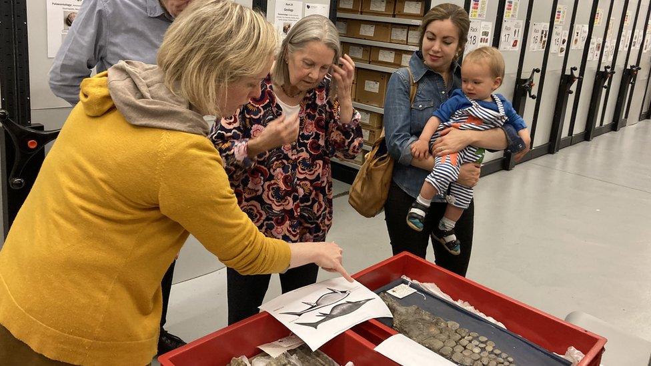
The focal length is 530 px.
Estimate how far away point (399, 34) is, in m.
4.71
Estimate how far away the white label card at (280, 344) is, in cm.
137.8
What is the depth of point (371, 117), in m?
4.94
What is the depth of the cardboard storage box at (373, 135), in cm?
498.8
